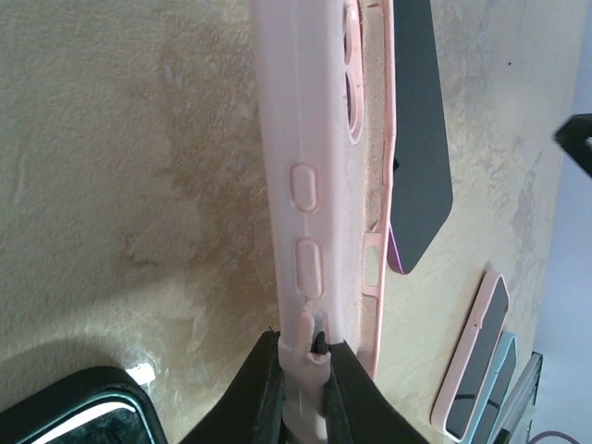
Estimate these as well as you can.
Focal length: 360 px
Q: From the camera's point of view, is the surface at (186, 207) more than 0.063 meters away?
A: yes
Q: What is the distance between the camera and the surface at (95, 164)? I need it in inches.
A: Close to 3.5 inches.
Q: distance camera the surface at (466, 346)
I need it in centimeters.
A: That's 30.6 centimeters.
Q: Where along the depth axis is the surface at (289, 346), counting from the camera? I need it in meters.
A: Maybe 0.074 meters.
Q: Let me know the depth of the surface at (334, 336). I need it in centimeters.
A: 7.4 centimeters from the camera.
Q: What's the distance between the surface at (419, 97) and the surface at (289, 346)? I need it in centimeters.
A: The distance is about 15.1 centimeters.
